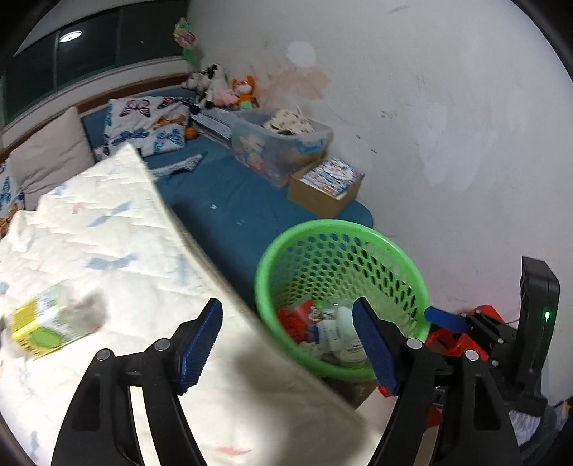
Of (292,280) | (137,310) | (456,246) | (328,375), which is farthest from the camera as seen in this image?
(456,246)

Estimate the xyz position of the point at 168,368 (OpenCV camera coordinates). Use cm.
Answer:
(-4.2, 4.5, 6.2)

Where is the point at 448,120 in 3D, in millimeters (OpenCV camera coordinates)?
(557, -421, 510)

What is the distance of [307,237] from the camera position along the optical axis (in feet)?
1.233

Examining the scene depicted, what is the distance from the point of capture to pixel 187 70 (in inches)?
59.37

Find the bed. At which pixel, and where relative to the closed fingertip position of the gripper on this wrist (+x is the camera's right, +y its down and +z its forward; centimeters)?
(118, 251), offset (-22.4, -2.5, 10.4)

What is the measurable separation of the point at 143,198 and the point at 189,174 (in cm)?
69.8

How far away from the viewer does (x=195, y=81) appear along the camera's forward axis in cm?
114.5

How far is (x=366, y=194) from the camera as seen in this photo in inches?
36.09

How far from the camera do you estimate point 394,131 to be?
2.257ft

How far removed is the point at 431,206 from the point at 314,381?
0.806m

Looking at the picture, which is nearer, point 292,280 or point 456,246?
point 292,280

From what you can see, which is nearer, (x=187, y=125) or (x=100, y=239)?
(x=100, y=239)

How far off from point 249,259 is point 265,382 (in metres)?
0.499

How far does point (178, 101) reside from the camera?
1130mm

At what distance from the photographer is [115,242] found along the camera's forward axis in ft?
0.794

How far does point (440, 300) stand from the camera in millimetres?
815

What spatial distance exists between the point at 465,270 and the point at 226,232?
37.19 inches
